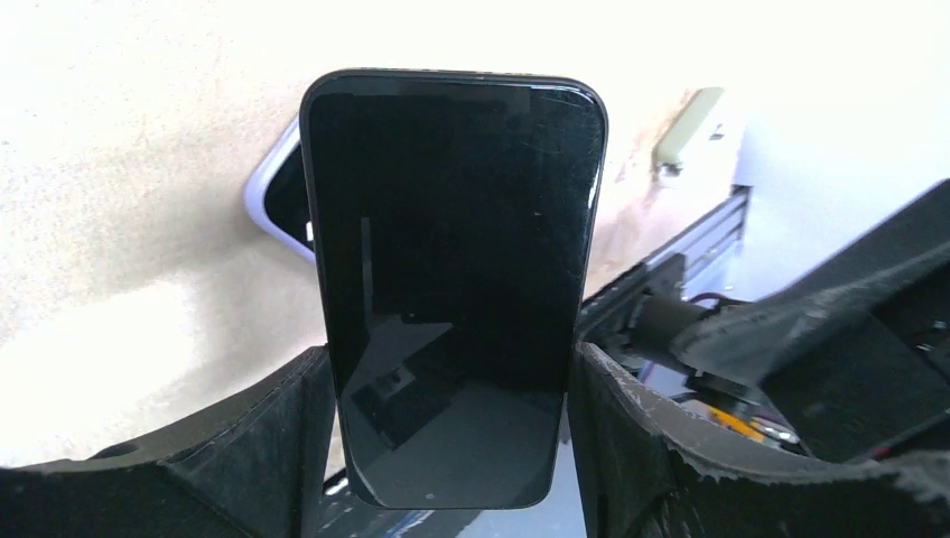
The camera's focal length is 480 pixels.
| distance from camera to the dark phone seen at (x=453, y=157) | 4.4 in. |
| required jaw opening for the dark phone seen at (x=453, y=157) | 2.7 in. |
